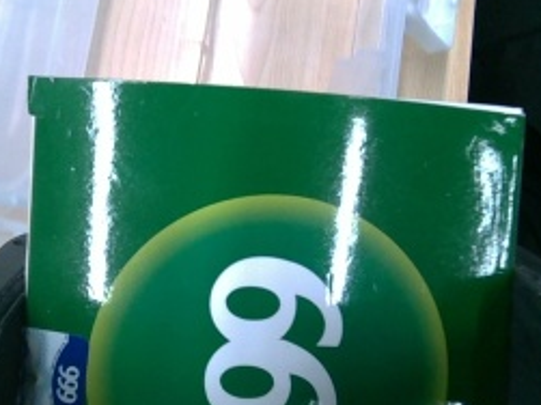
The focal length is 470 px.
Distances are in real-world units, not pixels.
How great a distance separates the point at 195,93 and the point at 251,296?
33 mm

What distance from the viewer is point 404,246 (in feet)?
0.25

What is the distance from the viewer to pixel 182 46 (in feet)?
1.00

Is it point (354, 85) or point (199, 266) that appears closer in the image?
point (199, 266)

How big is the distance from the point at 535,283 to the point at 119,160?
0.219ft

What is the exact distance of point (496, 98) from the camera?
32.6 cm

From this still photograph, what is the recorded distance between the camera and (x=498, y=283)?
0.08 m

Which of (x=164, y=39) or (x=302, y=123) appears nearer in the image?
(x=302, y=123)

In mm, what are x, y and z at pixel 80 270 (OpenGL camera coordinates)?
(-30, -11, -71)

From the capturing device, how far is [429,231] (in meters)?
0.08

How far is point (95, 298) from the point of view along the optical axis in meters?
0.07

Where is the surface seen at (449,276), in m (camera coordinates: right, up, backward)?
(0.028, -0.012, -0.078)

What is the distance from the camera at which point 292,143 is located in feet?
0.24

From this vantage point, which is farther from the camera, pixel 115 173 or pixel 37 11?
pixel 37 11

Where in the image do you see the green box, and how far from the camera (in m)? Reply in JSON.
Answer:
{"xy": [264, 311], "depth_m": 0.073}

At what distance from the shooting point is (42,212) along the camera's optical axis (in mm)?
70
